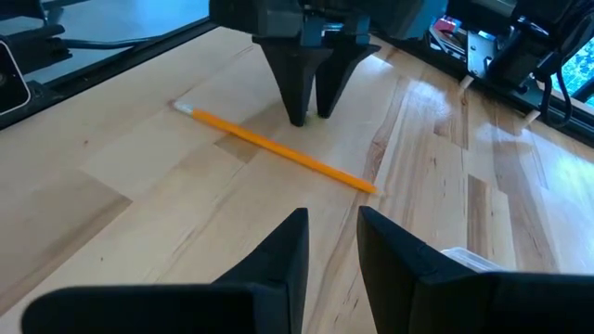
depth from camera for the surface at x=565, y=160
By my estimate, the surface at x=565, y=160 is 39.1 cm from the camera.
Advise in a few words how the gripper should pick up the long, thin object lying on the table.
Pinch it gently near the middle.
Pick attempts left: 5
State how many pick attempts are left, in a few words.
5 pick attempts left
Work out how far the orange pencil located at x=274, y=147 is from the camera's viewpoint.
The camera's distance to the orange pencil located at x=274, y=147 comes out to 24.2 cm.
Looking at this photo, what's the depth of the surface at x=306, y=99?
The picture puts the surface at x=306, y=99 at a depth of 25.6 cm.
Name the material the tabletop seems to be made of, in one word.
Wood
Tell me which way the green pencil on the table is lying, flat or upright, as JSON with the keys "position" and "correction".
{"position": "flat", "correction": "the pencil is orange-yellow, not green"}
